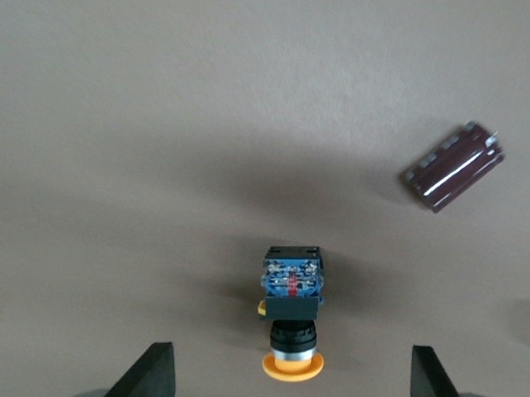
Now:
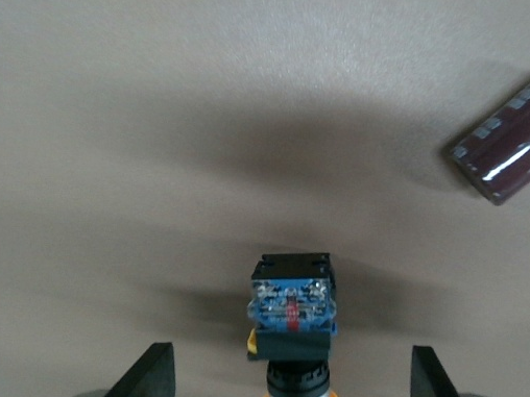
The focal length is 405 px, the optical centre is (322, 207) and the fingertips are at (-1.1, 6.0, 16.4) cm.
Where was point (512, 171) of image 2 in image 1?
[444, 190]
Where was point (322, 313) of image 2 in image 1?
[313, 284]
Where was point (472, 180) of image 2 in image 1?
[419, 196]
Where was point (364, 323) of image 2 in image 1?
[342, 302]
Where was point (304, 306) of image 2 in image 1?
[300, 279]
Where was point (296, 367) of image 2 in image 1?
[293, 325]
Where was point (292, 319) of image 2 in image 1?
[292, 288]
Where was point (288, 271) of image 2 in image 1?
[290, 254]
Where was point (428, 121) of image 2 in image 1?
[390, 155]
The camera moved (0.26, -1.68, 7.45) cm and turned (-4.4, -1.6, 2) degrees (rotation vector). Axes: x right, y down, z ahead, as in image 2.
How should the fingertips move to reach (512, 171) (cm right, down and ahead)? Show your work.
Same point in image 1: (444, 190)
Lens distortion: small
Without the rotation = (444, 190) rotated by (4.4, 1.6, -2) degrees = (456, 154)
Shift in x = 456 − 512 = -56 px
Pixels from centre = 456 − 322 = 134 px
Depth = (focal length × move right − pixels from centre × move ahead) / shift = (405 × 0.26 − 134 × 7.45) / (-56) = (105.3 − 998.3) / (-56) = -893 / (-56) = 15.9 cm
Right of the camera = (x − centre x) × depth / focal length = (512 − 322) × 15.9 / 405 = 7.5 cm
Down from the camera = (y − centre y) × depth / focal length = (171 − 207) × 15.9 / 405 = -1.4 cm
From the fingertips = (right, down, depth) − fingertips = (7.5, -1.4, 15.9) − (-1.1, 6.0, 16.4) = (8.6, -7.4, -0.5) cm
Would closing now pinch that exact spot? no
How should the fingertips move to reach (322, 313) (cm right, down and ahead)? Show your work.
Same point in image 1: (313, 284)
Lens distortion: small
Without the rotation = (313, 284) rotated by (4.4, 1.6, -2) degrees = (326, 252)
Shift in y = 252 − 313 = -61 px
Pixels from centre = 252 − 207 = 45 px
Depth = (focal length × move down − pixels from centre × move ahead) / shift = (405 × (-1.68) − 45 × 7.45) / (-61) = (-680.4 − 335.25) / (-61) = -1015.65 / (-61) = 16.6 cm
Right of the camera = (x − centre x) × depth / focal length = (322 − 322) × 16.6 / 405 = 0.0 cm
Down from the camera = (y − centre y) × depth / focal length = (313 − 207) × 16.6 / 405 = 4.3 cm
From the fingertips = (right, down, depth) − fingertips = (0.0, 4.3, 16.6) − (-1.1, 6.0, 16.4) = (1.1, -1.7, 0.2) cm
Would closing now pinch that exact spot? maybe
